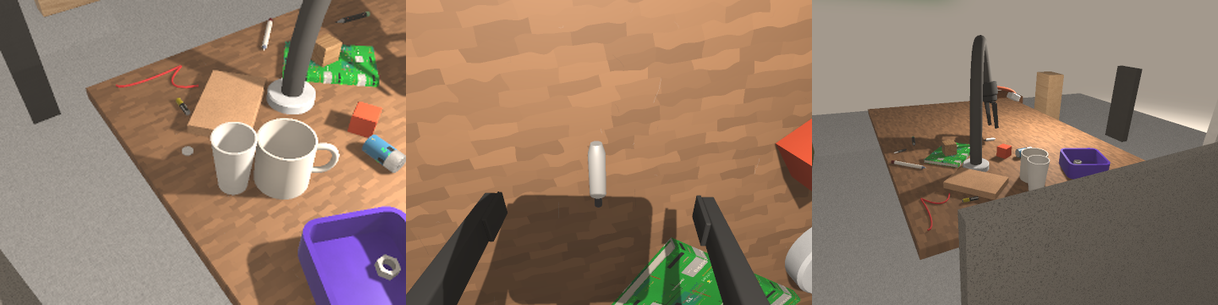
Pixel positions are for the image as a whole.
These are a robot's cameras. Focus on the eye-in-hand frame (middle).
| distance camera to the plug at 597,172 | 18.4 cm. |
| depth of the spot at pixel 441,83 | 15.7 cm. |
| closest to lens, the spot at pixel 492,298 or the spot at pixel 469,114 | The spot at pixel 469,114. |
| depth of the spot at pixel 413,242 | 20.2 cm. |
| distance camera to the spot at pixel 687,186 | 21.5 cm. |
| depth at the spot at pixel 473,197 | 19.2 cm. |
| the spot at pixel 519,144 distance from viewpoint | 18.0 cm. |
